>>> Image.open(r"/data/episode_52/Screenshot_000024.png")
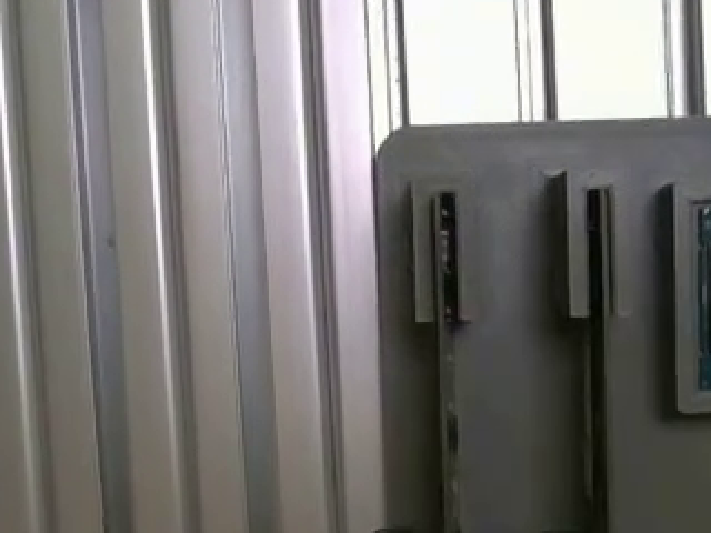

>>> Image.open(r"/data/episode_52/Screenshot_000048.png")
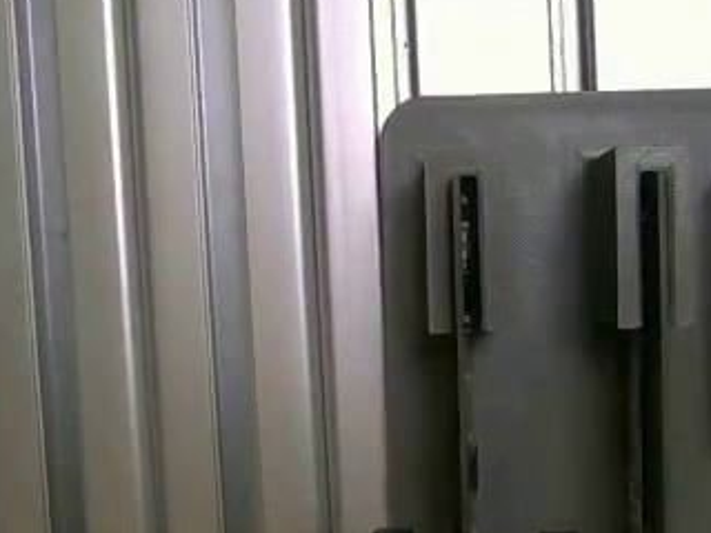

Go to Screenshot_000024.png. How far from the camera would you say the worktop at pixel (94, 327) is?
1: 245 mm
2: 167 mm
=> 1
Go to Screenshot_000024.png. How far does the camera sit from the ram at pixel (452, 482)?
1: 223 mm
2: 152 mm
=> 1
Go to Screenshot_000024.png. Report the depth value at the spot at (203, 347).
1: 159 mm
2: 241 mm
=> 2
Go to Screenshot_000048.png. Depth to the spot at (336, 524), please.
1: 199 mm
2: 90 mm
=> 1
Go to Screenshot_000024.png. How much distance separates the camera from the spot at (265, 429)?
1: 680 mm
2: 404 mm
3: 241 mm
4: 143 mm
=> 3
